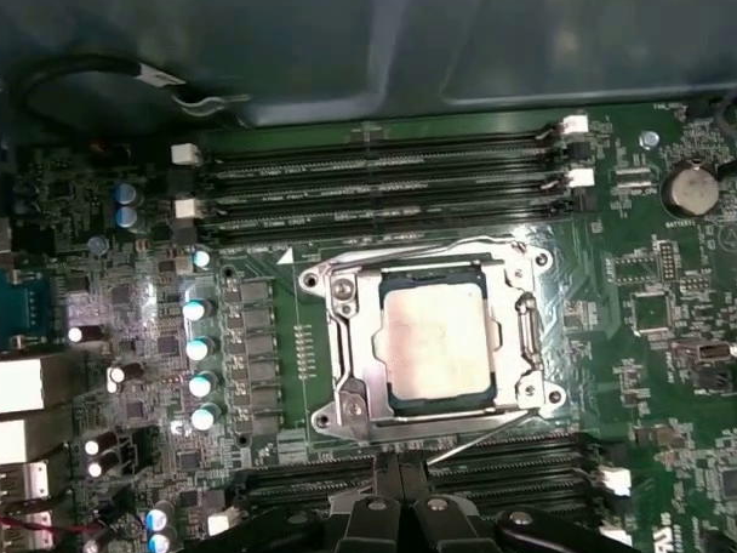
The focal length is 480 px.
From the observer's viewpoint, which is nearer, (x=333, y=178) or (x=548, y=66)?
(x=548, y=66)

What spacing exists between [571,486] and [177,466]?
157 mm

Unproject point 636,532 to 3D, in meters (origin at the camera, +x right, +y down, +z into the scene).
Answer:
(0.111, 0.106, 0.195)

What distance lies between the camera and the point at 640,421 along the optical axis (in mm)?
197

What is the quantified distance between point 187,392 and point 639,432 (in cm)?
18.5

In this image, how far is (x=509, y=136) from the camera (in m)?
0.196

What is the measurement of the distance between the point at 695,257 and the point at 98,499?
0.263 m

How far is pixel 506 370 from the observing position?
7.43 inches

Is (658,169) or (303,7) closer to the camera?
(303,7)

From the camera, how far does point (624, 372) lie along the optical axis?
0.198m

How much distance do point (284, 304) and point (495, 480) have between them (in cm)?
11.0

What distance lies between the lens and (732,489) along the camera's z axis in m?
0.198

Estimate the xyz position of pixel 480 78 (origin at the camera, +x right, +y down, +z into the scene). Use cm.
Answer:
(4.0, -7.1, 17.3)

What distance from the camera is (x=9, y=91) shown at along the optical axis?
140 mm

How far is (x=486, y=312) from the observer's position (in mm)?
189

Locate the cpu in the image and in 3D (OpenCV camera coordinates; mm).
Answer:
[438,346], at (27, 27, 186)

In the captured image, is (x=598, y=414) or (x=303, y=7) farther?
(x=598, y=414)

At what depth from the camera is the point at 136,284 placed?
19.0 centimetres
